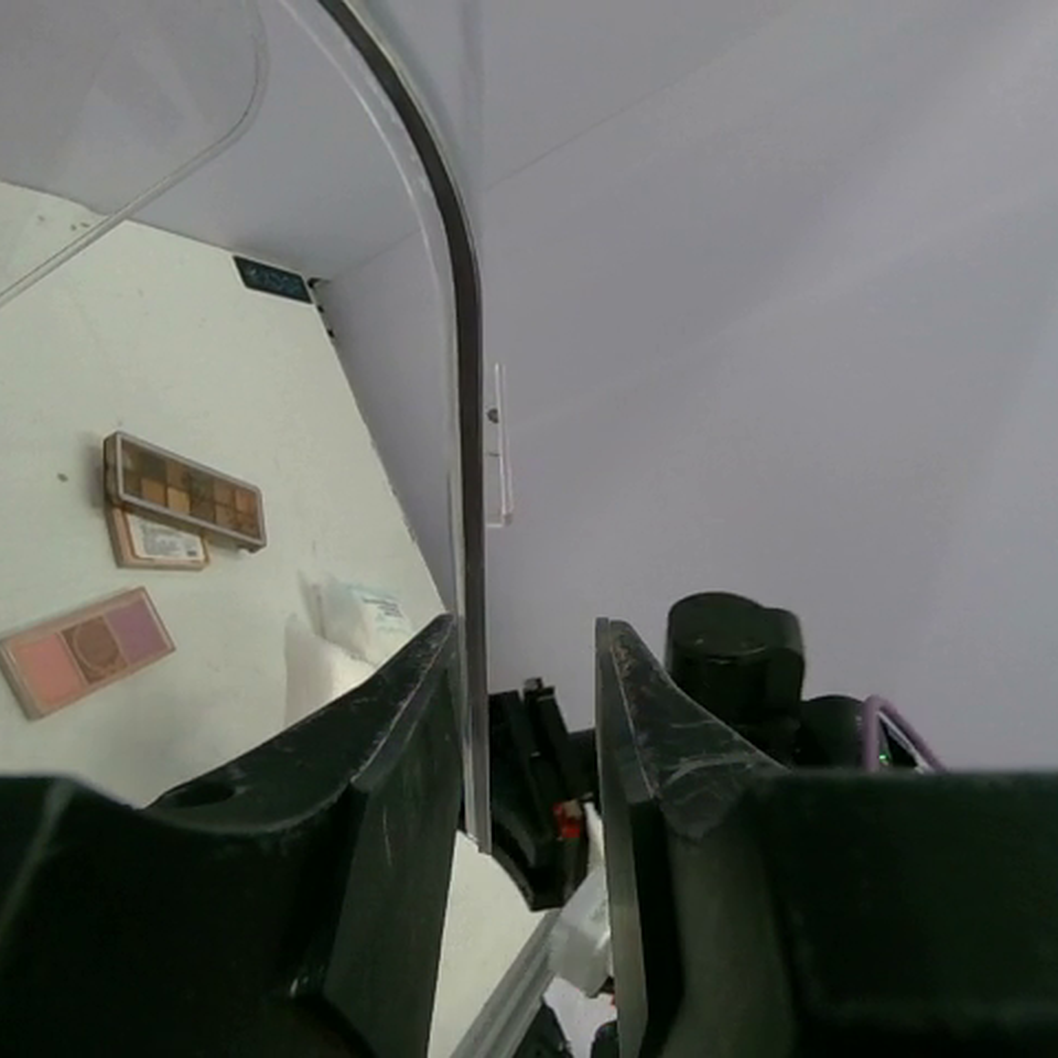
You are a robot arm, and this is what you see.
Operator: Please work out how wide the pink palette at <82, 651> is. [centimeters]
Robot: The pink palette at <82, 651>: about 5 cm.
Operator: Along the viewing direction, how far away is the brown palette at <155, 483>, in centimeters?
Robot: Estimated at 58 cm.
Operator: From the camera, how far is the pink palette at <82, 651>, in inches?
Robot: It's roughly 19 in from the lens.
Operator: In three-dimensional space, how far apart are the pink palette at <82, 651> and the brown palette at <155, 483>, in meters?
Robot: Looks like 0.13 m.
